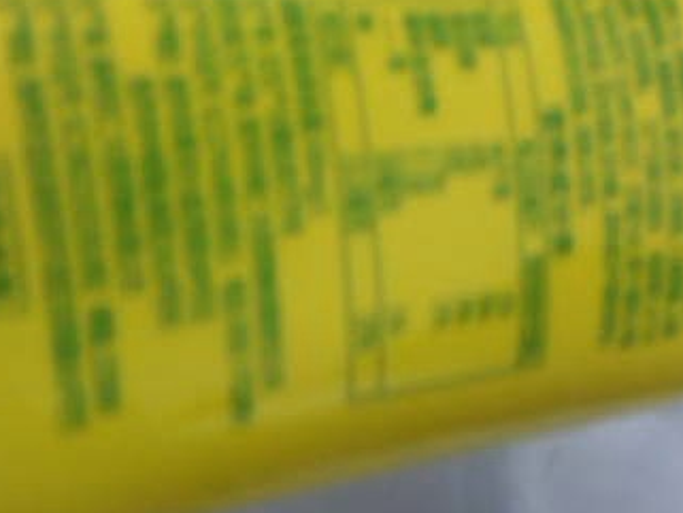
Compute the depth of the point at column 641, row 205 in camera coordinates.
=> 9.4 centimeters
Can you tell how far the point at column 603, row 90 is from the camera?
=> 9.3 centimeters
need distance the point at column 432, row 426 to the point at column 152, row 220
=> 3.4 centimeters
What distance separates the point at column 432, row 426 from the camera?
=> 8.9 centimeters
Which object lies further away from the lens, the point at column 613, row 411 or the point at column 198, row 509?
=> The point at column 613, row 411
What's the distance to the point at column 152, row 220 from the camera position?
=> 7.2 centimeters
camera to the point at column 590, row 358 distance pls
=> 9.4 centimeters
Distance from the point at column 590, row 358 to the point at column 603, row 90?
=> 2.5 centimeters
